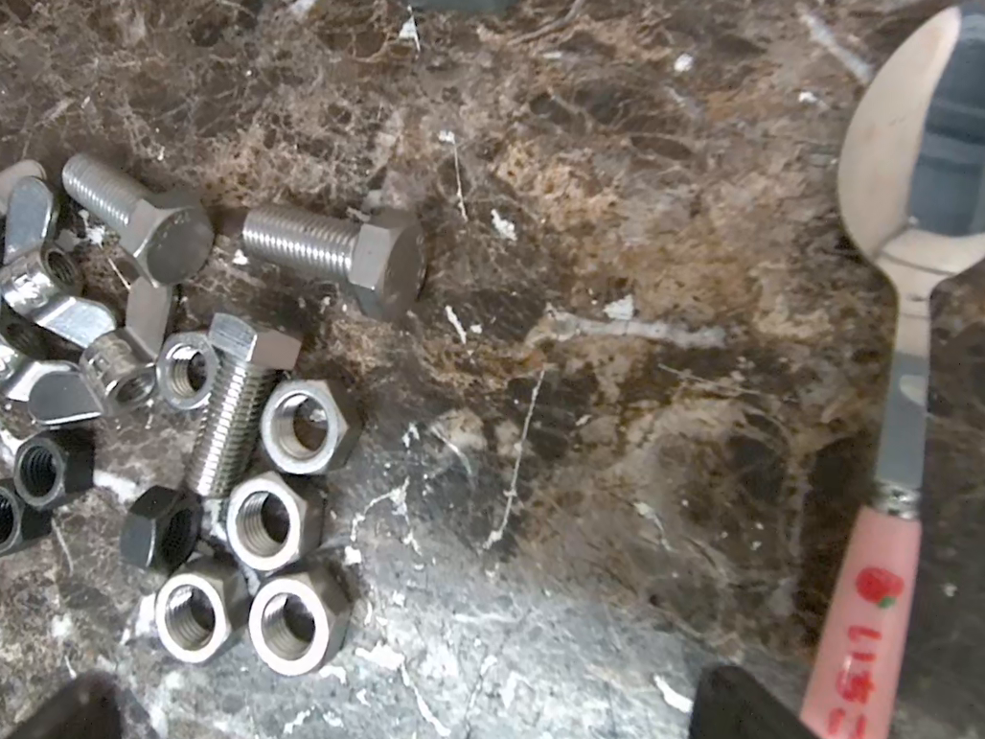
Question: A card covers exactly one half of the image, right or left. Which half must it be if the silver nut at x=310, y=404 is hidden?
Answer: Left

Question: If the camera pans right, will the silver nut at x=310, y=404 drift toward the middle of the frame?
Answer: No

